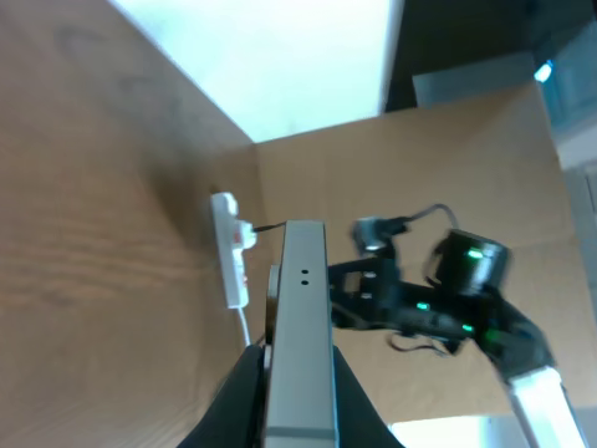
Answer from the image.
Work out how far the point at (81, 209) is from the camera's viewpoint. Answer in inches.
approximately 14.5in
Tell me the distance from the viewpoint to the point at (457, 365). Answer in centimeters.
approximately 101.8cm
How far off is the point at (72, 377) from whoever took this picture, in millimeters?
approximately 321mm
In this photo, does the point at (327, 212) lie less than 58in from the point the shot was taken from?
yes
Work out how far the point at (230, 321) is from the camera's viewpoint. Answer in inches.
approximately 28.1in
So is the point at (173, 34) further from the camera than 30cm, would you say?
yes
